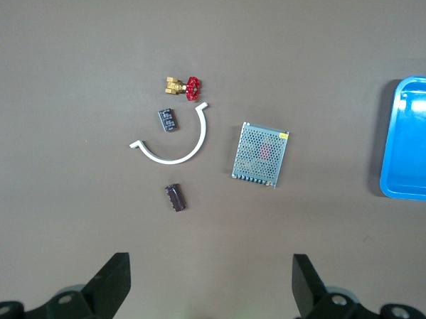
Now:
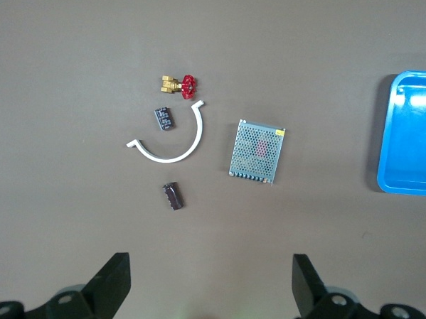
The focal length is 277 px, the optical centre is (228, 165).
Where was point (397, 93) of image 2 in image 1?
[401, 98]
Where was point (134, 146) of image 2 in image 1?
[137, 146]
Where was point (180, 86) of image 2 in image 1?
[184, 87]
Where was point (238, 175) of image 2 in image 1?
[241, 178]
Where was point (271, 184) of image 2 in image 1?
[274, 187]
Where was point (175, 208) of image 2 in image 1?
[177, 210]
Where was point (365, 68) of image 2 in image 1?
[370, 73]
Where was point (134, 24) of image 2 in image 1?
[139, 25]
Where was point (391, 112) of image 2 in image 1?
[395, 117]
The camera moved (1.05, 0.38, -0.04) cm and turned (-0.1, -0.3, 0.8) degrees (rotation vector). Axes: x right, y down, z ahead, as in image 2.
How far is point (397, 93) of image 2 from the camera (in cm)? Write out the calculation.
In image 1: (401, 98)
Lens distortion: small
With the camera's turn undone = (401, 98) rotated by (0.1, 0.3, -0.8) degrees = (402, 95)
Parallax in x = 402 - 397 = 5 px, too small to triangulate
Depth by eye ≈ 60.0 cm
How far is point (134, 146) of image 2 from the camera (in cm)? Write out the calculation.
In image 1: (137, 146)
Lens distortion: small
With the camera's turn undone = (137, 146) rotated by (0.1, 0.3, -0.8) degrees = (138, 147)
Parallax in x = 138 - 134 = 4 px, too small to triangulate
Depth by eye ≈ 64.4 cm
